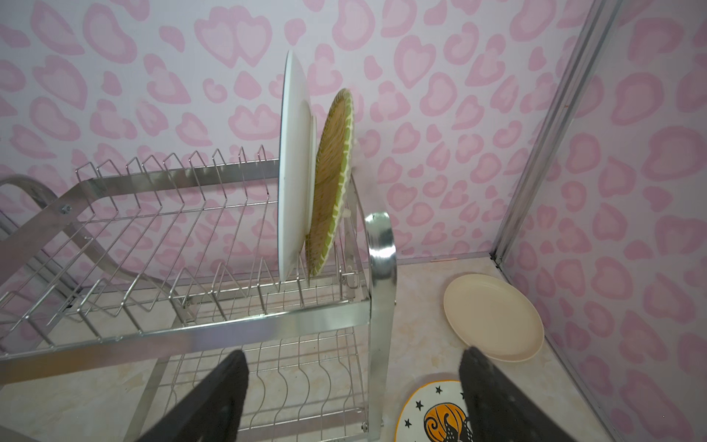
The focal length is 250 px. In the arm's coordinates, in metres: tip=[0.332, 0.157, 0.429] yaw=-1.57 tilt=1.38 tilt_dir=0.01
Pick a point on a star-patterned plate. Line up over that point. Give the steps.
Star-patterned plate: at (432, 417)
Spot straight below the gripper: below the image
Gap right in the image ≈ 0.118 m
Gap up in the image ≈ 0.096 m
Image right, in the arm's axes = (cos(yaw), sin(yaw)) = (cos(-1.57), sin(-1.57)) = (0.001, -1.000)
Image up, in the arm's axes = (-sin(yaw), cos(yaw)) = (1.000, 0.001)
Move = gap right × image right + gap up × image up = 0.118 × (0.001, -1.000) + 0.096 × (1.000, 0.001) = (0.096, -0.118) m
Target = tip + move = (0.332, 0.157) + (0.096, -0.118) = (0.428, 0.039) m
Distance to move = √(0.096² + (-0.118)²) = 0.152 m
Lined up already (within 0.02 m)? 0.152 ≥ 0.02, so no
